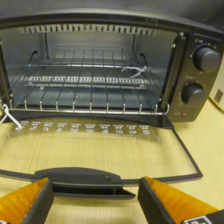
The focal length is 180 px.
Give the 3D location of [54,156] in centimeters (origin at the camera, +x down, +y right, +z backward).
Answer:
(7.0, -7.7, -22.8)

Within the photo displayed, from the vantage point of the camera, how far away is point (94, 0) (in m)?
0.47

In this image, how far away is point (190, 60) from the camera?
0.21 meters

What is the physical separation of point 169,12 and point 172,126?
1.605 feet

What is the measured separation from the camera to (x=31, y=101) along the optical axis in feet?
0.93

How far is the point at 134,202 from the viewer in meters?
0.18

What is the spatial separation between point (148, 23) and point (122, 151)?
0.20 meters

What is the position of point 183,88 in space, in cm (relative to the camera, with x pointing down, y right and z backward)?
(-4.0, 10.4, -24.3)

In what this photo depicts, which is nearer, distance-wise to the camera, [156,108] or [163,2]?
[156,108]

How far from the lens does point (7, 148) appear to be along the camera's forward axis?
22.8 cm

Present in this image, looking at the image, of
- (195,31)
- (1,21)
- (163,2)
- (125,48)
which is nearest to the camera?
(1,21)

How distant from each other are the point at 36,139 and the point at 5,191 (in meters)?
0.10

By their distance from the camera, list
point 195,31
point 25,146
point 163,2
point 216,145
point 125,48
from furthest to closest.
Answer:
point 163,2 > point 125,48 > point 216,145 > point 25,146 > point 195,31

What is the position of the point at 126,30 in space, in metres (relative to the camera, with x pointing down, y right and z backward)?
(-0.111, 0.019, -0.192)

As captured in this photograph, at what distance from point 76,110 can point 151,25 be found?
0.581 feet

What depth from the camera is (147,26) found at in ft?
0.60

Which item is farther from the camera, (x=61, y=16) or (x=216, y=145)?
(x=216, y=145)

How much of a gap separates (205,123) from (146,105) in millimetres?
135

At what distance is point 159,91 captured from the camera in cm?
26.8

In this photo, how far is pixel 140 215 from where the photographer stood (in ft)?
0.55

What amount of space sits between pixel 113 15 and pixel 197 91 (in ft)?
0.53

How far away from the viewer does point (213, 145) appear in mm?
272

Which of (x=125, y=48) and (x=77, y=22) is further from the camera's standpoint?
(x=125, y=48)
